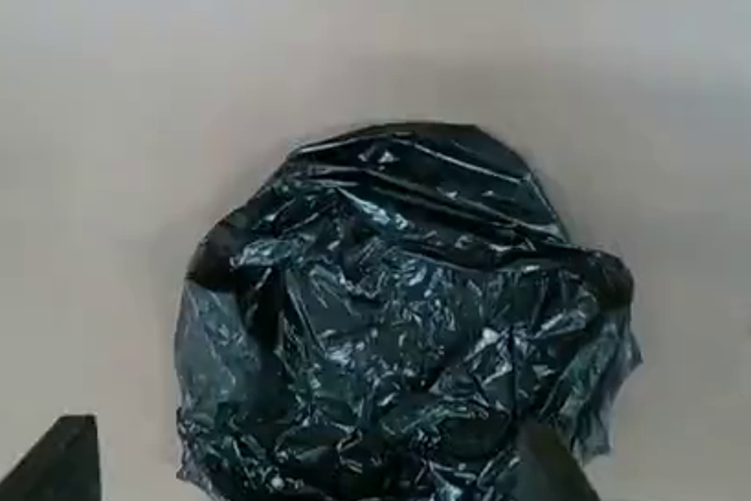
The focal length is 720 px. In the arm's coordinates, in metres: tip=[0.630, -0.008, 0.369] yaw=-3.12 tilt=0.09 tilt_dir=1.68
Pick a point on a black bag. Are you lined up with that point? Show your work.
Black bag: pixel (397, 303)
Spot straight below the gripper: (341, 169)
Error right in the image ≈ 0.040 m
Error up in the image ≈ -0.108 m
Image right, in the arm's axes = (cos(yaw), sin(yaw)) = (cos(-3.12), sin(-3.12)) = (-1.000, -0.022)
Image up, in the arm's axes = (-sin(yaw), cos(yaw)) = (0.022, -1.000)
Move = error right × image right + error up × image up = 0.040 × (-1.000, -0.022) + (-0.108) × (0.022, -1.000) = (-0.042, 0.107) m
Target = tip + move = (0.630, -0.008) + (-0.042, 0.107) = (0.588, 0.099) m
Distance to move = √((-0.042)² + 0.107²) = 0.115 m
Lined up (within 0.02 m)? 0.115 ≥ 0.02, so no
